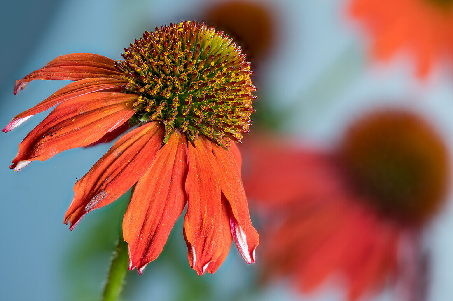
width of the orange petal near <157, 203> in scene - 0.5 inches
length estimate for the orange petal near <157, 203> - 1.3 inches
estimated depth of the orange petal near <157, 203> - 4.8 inches
